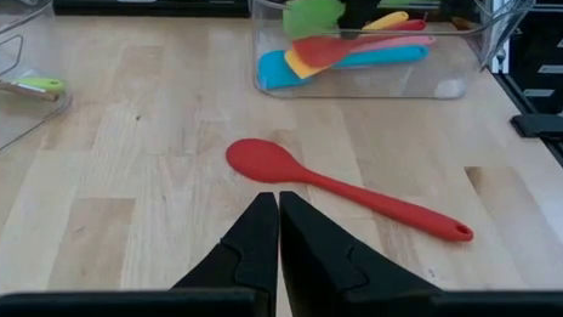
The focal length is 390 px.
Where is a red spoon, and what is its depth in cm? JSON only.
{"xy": [256, 157], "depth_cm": 33.8}
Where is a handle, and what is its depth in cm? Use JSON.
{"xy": [416, 216], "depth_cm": 29.5}
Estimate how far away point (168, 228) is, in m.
0.292
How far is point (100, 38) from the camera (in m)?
0.465
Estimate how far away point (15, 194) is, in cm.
30.9
